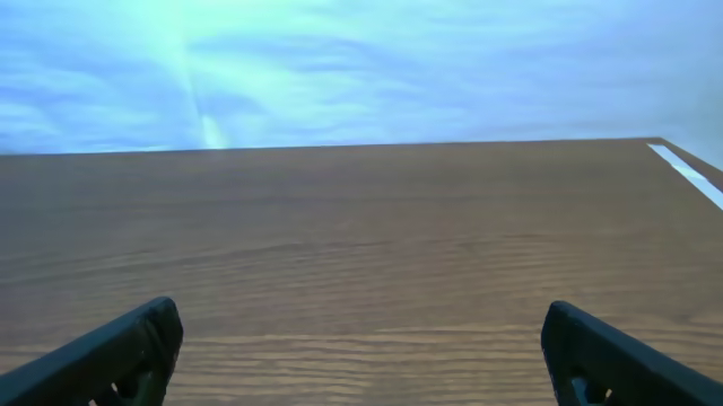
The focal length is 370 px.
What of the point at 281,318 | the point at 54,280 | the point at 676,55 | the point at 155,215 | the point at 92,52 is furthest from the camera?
the point at 676,55

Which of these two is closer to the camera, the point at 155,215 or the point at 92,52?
the point at 155,215

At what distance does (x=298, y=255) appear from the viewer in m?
0.40

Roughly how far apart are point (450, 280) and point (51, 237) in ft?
1.51

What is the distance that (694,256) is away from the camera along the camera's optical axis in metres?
0.39

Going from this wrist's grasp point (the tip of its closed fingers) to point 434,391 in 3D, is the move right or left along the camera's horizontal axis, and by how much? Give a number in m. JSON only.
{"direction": "right", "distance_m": 0.054}

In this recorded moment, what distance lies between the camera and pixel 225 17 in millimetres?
512

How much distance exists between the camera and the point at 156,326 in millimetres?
92

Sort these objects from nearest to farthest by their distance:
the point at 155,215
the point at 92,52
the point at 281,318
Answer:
the point at 281,318, the point at 155,215, the point at 92,52

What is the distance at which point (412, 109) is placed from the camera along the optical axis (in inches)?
23.60

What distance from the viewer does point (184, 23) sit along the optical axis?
51.3cm

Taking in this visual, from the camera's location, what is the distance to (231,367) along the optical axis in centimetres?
29.2

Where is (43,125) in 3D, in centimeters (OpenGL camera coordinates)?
(-51.4, 13.2, -58.9)

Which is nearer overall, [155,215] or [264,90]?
[155,215]

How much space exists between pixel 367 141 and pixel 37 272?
0.46m

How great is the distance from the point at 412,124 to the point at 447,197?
0.584ft

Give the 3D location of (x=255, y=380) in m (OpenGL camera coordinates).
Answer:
(-0.081, -0.133, -0.282)

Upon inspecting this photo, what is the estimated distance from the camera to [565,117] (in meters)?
0.62

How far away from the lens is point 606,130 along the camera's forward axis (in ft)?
2.08

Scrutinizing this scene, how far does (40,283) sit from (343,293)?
1.012 ft

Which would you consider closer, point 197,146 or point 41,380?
point 41,380

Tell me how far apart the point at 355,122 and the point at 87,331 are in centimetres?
44.5

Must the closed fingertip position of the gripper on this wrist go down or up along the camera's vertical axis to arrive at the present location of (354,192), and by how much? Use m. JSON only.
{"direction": "up", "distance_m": 0.050}

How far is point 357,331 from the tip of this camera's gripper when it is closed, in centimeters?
23.5

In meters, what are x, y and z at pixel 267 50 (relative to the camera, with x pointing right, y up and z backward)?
(-0.139, 0.231, -0.539)

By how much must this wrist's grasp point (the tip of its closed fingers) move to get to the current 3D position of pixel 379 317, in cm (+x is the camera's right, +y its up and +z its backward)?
(1.5, -7.0, -23.4)

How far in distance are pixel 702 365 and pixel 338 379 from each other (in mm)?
286
